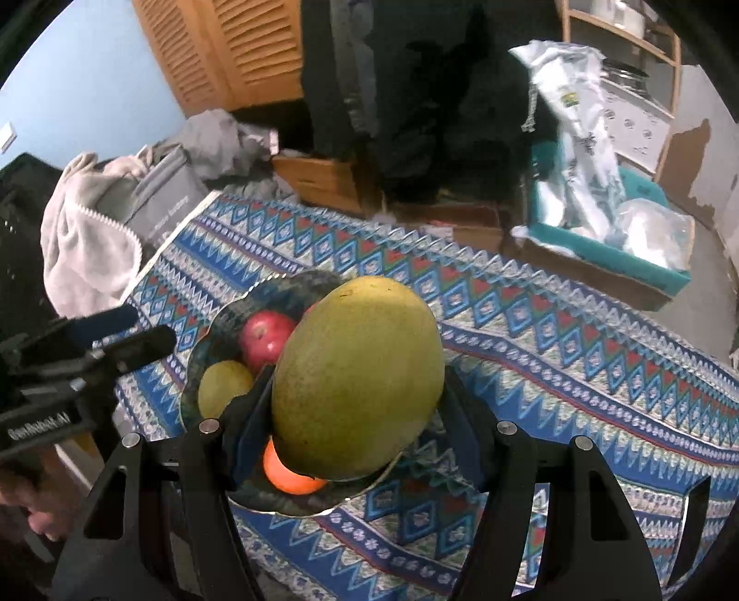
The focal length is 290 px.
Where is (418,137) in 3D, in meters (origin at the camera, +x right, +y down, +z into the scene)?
(0.108, -0.285, 0.439)

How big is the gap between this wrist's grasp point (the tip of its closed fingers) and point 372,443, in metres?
0.04

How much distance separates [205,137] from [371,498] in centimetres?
87.1

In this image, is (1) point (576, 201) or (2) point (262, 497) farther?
(1) point (576, 201)

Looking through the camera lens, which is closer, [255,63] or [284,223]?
[284,223]

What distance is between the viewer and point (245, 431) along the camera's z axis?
7.4 cm

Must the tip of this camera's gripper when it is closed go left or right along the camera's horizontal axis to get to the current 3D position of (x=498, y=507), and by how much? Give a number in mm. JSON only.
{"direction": "right", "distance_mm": 30}

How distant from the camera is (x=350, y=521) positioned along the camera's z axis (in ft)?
0.62

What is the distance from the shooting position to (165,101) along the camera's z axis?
728mm

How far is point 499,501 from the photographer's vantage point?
0.150 ft

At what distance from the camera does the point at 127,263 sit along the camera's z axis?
403 millimetres

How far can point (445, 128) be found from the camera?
0.47m

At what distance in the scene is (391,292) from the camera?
0.322 feet

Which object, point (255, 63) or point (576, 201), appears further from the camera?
point (255, 63)

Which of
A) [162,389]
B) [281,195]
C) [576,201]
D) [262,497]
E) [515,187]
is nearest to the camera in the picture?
[262,497]

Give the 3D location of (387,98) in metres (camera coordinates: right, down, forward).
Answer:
(0.049, -0.331, 0.385)

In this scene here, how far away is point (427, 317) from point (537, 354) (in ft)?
0.66

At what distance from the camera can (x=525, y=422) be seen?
203 mm

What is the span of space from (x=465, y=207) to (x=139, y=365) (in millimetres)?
743

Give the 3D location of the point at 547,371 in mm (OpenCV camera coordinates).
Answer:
(181, 68, 222)

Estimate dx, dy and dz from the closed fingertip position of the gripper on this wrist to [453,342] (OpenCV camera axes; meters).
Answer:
(0.093, 0.006, 0.135)

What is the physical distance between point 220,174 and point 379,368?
0.82 m

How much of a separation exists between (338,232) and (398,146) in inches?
8.94

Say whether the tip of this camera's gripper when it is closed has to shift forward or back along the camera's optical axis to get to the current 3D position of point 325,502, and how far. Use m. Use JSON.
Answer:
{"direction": "forward", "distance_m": 0.042}

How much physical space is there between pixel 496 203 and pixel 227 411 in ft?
2.42

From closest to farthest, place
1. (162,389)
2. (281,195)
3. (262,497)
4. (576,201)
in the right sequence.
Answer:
1. (262,497)
2. (162,389)
3. (576,201)
4. (281,195)

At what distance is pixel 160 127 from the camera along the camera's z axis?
77.4 centimetres
